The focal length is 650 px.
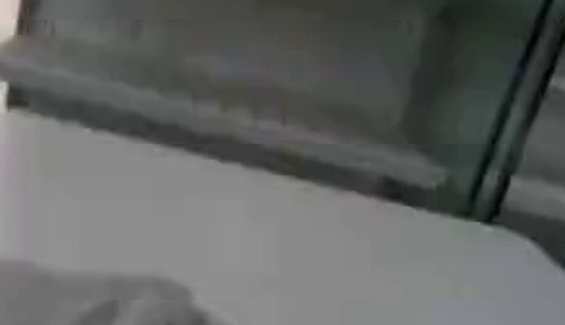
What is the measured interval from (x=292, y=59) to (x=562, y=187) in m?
0.638

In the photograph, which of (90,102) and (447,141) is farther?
(447,141)

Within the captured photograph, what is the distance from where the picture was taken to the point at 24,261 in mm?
343

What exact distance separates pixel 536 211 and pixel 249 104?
0.583m

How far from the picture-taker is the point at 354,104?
1554 mm

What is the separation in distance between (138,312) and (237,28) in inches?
49.00

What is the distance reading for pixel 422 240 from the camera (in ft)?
1.920

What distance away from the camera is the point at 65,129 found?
617mm

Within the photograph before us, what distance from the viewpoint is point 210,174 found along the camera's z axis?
1.975ft

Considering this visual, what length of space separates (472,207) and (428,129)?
41.6 centimetres

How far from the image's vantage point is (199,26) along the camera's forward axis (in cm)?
149.5

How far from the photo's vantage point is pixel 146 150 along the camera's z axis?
616mm

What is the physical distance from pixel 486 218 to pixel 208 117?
51.3 centimetres

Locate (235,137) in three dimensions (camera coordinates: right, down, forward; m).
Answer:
(-0.087, -0.044, 1.183)

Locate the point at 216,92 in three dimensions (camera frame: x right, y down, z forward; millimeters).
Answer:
(-139, -142, 1342)

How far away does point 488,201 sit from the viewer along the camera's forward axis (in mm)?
1121

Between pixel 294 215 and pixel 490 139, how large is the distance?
0.655 meters

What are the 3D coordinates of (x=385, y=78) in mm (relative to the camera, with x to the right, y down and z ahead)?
(233, -189, 1543)

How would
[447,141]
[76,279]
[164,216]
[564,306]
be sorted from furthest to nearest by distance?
1. [447,141]
2. [564,306]
3. [164,216]
4. [76,279]

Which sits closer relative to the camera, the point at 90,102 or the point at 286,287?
the point at 286,287

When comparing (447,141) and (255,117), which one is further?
(447,141)

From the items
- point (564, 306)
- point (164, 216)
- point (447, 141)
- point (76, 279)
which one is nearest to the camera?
point (76, 279)

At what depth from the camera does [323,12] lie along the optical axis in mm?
1501
